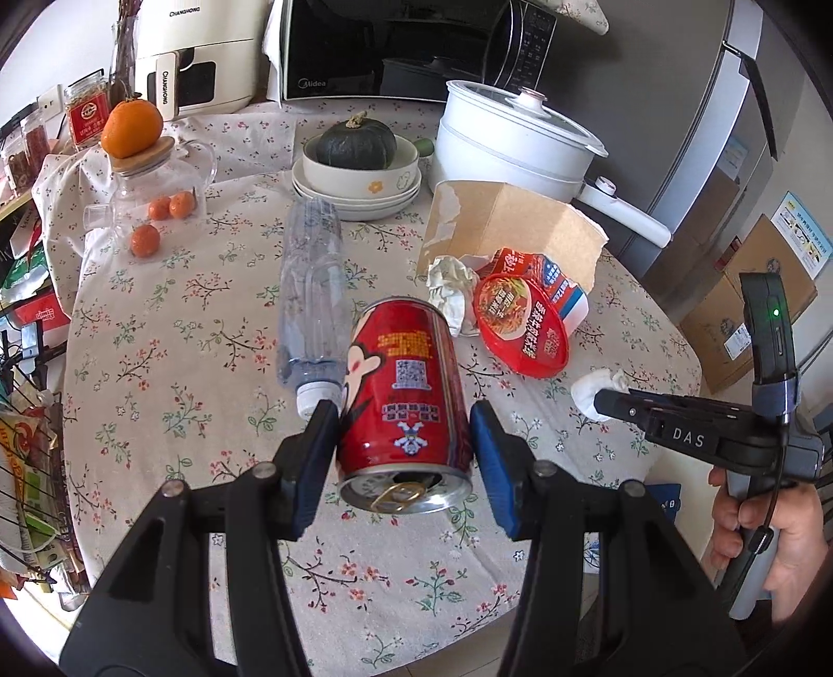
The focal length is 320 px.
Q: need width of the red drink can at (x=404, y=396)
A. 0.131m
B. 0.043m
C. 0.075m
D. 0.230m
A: B.
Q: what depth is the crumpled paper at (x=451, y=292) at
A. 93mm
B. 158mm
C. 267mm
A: C.
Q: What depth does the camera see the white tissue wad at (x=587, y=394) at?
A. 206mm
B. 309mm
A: A.
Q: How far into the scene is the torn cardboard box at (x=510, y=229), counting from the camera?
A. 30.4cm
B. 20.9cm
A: A.
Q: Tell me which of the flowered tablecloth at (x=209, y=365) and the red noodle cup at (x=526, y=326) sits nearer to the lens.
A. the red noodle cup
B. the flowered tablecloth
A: B.
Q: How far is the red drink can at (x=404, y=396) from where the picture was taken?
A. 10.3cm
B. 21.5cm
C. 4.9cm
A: A.
